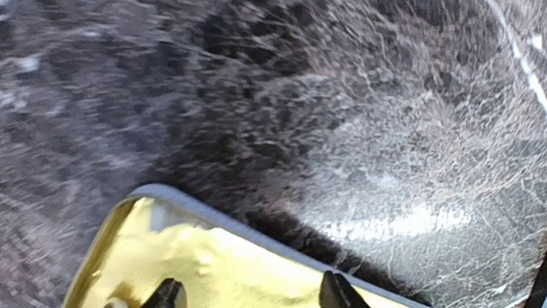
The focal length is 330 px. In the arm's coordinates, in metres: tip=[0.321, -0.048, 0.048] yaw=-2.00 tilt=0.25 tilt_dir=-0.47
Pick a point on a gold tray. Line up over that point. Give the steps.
Gold tray: pixel (250, 293)
Spot straight below the gripper: (252, 244)
Error right in the image ~ -0.001 m
Error up in the image ~ -0.027 m
Image right, in the arm's axes = (cos(yaw), sin(yaw)) = (cos(-2.00), sin(-2.00)) = (-0.416, -0.909)
Image up, in the arm's axes = (-sin(yaw), cos(yaw)) = (0.909, -0.416)
Move = error right * image right + error up * image up = -0.001 * (-0.416, -0.909) + (-0.027) * (0.909, -0.416) = (-0.024, 0.012) m
Target = tip + move = (0.321, -0.048) + (-0.024, 0.012) = (0.297, -0.036) m
Length of the move = sqrt((-0.024)**2 + 0.012**2) = 0.027 m
Already lined up (within 0.02 m)? 0.027 >= 0.02, so no
